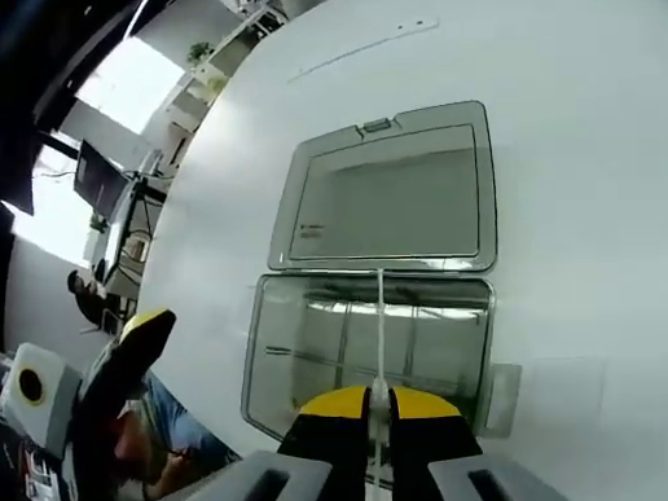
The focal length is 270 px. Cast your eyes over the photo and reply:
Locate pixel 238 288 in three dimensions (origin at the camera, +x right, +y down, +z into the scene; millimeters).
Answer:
(-111, 42, 301)

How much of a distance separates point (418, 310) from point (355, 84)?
29.7 centimetres

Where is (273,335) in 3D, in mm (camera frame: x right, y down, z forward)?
(-49, 67, 207)

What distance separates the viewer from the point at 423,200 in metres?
0.164

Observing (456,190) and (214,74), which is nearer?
(456,190)

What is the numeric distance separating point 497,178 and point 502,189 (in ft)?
0.035

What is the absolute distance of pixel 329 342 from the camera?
20.3cm

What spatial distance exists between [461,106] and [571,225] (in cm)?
10.8

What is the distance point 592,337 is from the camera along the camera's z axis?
98 mm

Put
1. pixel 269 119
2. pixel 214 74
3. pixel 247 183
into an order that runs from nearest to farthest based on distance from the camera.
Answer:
pixel 247 183
pixel 269 119
pixel 214 74

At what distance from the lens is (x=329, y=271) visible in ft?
0.572

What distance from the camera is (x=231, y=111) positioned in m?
0.594

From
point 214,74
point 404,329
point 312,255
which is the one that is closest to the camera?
point 404,329

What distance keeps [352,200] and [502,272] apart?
0.117 meters

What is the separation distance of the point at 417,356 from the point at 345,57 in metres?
0.439

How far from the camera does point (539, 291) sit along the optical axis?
0.421ft

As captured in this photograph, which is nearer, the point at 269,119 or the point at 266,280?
the point at 266,280

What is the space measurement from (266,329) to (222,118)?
64.3 cm

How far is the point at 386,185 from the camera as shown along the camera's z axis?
18.7 cm

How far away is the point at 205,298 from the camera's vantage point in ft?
1.138

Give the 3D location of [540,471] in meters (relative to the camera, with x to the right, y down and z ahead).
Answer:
(0.117, 0.132, 0.084)

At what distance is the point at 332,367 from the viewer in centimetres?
19.4

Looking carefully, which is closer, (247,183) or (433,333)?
(433,333)
